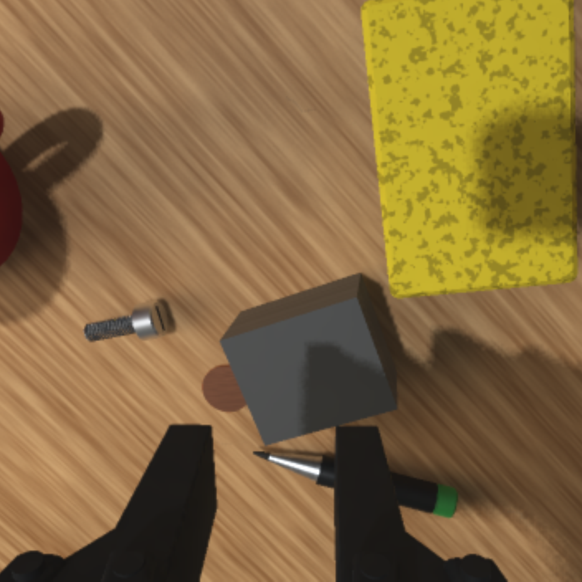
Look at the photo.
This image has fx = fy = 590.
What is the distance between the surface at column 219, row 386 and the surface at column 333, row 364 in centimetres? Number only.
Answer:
6
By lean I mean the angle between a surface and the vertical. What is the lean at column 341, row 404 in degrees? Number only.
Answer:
90
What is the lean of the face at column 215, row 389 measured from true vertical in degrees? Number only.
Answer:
90
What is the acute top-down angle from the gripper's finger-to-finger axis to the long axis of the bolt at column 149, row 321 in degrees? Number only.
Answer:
14
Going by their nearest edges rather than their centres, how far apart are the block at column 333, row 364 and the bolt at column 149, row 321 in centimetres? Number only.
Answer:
3
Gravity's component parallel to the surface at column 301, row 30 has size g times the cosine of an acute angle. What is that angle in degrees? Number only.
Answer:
90
